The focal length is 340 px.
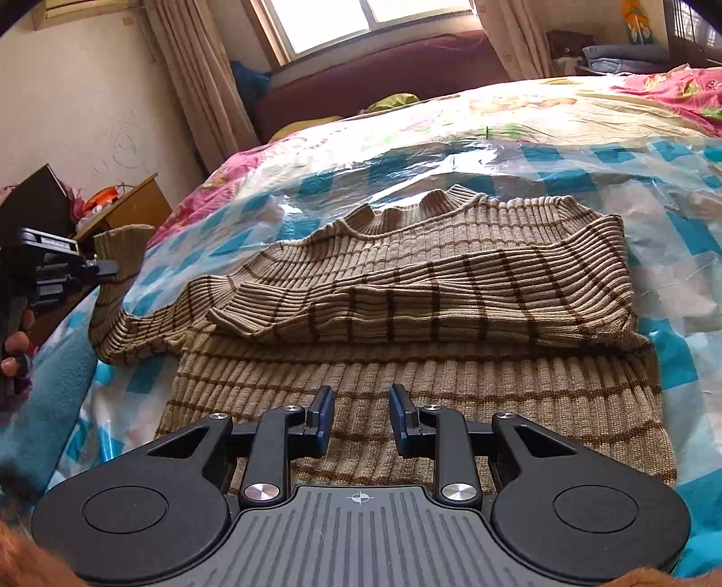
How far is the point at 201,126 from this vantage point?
1.87 metres

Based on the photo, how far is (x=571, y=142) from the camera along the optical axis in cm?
38.3

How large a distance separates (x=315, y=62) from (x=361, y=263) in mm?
2169

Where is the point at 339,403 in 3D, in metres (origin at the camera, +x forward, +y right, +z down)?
(0.199, -0.014, 0.055)

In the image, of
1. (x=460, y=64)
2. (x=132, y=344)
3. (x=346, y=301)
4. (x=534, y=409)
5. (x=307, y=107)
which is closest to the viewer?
(x=534, y=409)

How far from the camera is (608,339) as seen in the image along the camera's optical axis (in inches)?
5.82

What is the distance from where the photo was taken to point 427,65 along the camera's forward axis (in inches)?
59.45

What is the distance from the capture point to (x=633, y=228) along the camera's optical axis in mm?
215

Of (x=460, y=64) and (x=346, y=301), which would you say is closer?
(x=346, y=301)

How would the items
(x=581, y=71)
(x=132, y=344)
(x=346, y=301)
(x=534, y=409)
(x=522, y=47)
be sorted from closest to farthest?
1. (x=534, y=409)
2. (x=346, y=301)
3. (x=132, y=344)
4. (x=581, y=71)
5. (x=522, y=47)

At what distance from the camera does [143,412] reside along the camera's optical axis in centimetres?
25.8

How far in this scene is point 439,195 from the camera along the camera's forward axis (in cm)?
31.4

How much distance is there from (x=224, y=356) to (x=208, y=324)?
51mm

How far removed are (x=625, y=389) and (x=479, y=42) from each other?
2041 mm

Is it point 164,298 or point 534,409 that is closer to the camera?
point 534,409

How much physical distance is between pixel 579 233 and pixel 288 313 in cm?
24.3

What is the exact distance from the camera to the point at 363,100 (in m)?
1.72

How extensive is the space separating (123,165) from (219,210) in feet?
5.49

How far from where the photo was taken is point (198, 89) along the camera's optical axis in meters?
1.72

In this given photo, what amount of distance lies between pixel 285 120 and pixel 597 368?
2.29m

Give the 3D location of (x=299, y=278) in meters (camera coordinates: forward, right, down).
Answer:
(0.333, -0.062, -0.034)

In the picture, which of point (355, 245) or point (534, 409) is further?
point (355, 245)

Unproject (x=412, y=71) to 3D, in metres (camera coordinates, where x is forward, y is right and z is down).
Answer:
(1.554, 0.289, -1.377)
